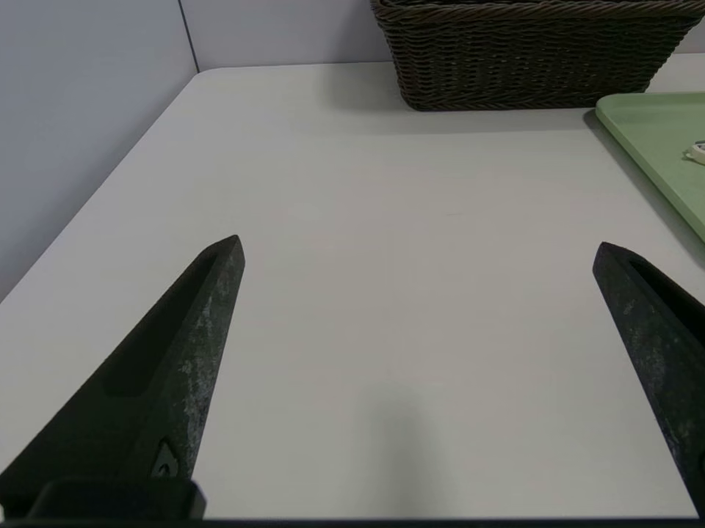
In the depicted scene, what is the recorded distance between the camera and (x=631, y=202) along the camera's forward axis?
31.8 cm

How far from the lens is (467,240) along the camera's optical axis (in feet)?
0.985

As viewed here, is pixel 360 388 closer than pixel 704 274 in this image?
Yes

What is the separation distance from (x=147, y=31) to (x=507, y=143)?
38.5 cm

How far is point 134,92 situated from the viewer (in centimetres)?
47.5

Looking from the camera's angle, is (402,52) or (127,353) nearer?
(127,353)

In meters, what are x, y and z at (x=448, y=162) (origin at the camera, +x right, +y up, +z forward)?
(0.078, 0.082, 0.378)

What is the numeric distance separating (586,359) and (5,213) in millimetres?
363

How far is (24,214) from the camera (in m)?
0.336

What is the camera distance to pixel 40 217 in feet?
1.148

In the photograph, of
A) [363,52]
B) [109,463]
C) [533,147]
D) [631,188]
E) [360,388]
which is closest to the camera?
[109,463]

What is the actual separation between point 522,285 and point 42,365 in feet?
0.851

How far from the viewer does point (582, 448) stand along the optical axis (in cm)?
18.9

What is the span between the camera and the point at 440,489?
18.3 cm

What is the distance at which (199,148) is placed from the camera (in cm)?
43.1

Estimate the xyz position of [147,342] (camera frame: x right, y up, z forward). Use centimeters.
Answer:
(-3.6, -1.4, 8.7)

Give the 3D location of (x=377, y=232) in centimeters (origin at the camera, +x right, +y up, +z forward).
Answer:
(1.7, 2.1, 31.4)

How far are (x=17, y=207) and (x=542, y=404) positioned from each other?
1.144 feet

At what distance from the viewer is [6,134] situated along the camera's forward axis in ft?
1.062

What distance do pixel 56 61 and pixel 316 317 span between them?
29.6cm

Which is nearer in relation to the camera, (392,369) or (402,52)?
(392,369)

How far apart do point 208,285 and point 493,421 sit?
5.91 inches

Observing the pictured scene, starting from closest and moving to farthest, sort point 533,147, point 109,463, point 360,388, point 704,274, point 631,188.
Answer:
point 109,463, point 360,388, point 704,274, point 631,188, point 533,147
